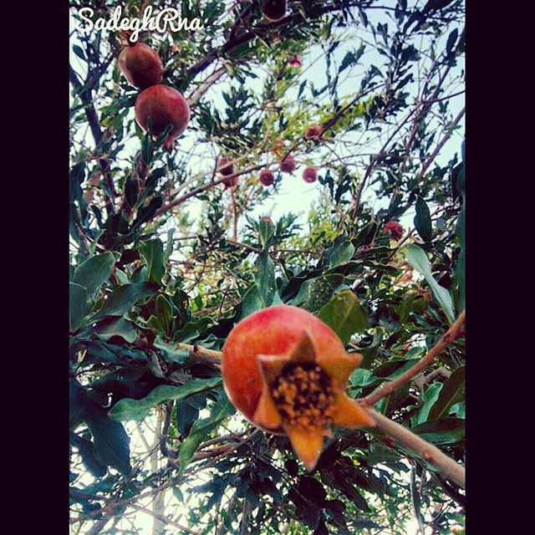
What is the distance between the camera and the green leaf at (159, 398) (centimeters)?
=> Depth: 42 centimetres.
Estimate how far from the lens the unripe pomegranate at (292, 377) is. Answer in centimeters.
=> 30 centimetres, roughly.
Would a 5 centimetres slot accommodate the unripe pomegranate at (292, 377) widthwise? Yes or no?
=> no
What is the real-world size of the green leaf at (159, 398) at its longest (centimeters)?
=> Around 7 centimetres long.
